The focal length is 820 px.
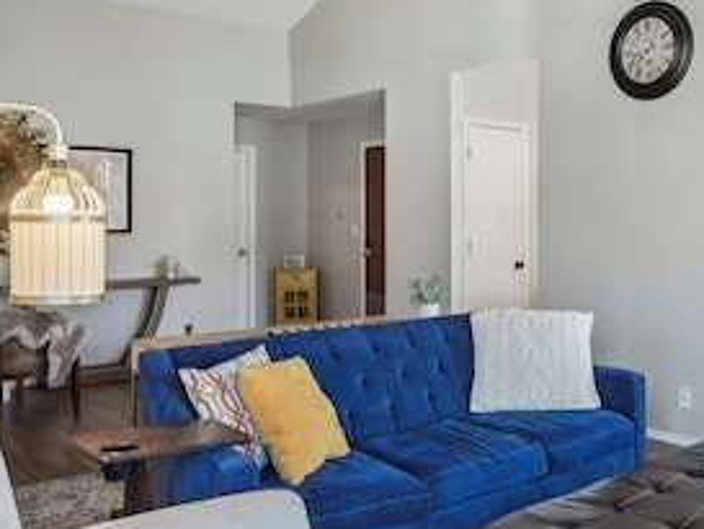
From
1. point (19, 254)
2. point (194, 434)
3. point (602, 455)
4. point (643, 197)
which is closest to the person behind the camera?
point (19, 254)

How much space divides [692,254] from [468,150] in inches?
82.1

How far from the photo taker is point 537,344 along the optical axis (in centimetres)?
343

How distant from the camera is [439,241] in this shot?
5801 millimetres

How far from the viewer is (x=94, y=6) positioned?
6350mm

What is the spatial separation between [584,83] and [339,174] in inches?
141

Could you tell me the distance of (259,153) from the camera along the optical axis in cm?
804

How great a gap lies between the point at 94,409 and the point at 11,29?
8.84 ft

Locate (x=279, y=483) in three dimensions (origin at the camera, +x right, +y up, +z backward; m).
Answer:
(-0.21, -0.68, -2.62)

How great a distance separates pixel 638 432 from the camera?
3338mm

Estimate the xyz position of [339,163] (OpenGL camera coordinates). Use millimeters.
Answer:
(-87, 964, -7860)

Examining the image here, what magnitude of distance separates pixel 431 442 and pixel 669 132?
2263mm

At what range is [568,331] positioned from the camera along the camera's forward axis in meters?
3.42

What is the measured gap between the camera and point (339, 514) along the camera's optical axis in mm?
2494

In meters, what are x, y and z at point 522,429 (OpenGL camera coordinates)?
(0.67, -0.64, -3.13)

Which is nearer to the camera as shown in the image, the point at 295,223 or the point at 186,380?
the point at 186,380

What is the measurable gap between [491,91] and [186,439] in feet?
14.3

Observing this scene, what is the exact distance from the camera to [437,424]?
3288 millimetres

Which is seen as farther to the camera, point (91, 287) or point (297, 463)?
point (297, 463)

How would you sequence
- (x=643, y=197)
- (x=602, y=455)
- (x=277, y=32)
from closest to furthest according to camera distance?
(x=602, y=455), (x=643, y=197), (x=277, y=32)

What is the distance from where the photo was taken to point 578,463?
10.2ft

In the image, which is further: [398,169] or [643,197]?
[398,169]

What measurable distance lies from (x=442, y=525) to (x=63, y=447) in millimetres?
2735
